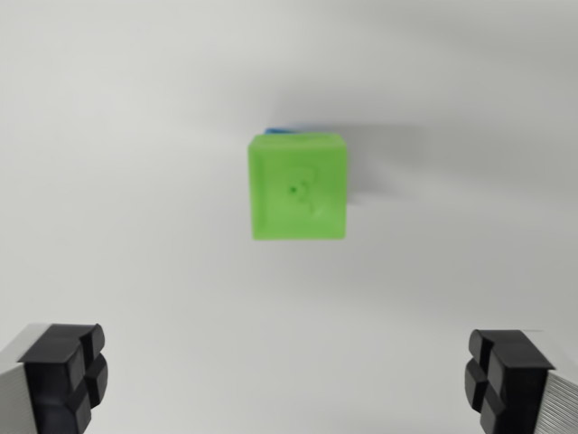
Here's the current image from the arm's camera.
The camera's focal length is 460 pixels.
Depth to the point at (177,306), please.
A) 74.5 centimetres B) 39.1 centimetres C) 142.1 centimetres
B
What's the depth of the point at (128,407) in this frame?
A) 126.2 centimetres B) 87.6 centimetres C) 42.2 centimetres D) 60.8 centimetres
C
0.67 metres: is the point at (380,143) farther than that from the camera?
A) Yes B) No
B
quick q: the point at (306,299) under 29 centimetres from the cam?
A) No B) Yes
A
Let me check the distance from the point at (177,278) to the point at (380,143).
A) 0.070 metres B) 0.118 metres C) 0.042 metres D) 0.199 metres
D
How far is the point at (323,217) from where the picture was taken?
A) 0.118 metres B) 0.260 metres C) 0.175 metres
B
